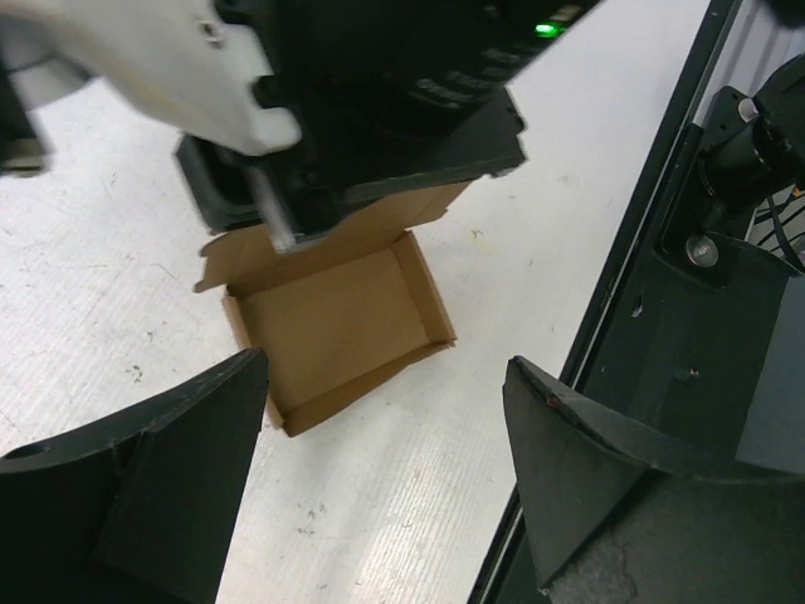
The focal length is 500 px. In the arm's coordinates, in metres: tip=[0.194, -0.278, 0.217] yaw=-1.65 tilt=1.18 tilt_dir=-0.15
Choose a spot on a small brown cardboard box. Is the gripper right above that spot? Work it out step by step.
Small brown cardboard box: at (342, 311)
Spot straight below the gripper: (345, 413)
Gap right in the image ≈ -0.006 m
Gap up in the image ≈ 0.070 m
Image right, in the arm's axes = (cos(yaw), sin(yaw)) = (cos(-1.65), sin(-1.65)) = (-0.079, -0.997)
Image up, in the arm's axes = (-sin(yaw), cos(yaw)) = (0.997, -0.079)
Move = gap right × image right + gap up × image up = -0.006 × (-0.079, -0.997) + 0.070 × (0.997, -0.079) = (0.070, 0.000) m
Goal = tip + move = (0.194, -0.278) + (0.070, 0.000) = (0.264, -0.278) m
Distance to move = √(0.070² + 0.000²) = 0.070 m
Lined up (within 0.02 m)? 0.070 ≥ 0.02, so no
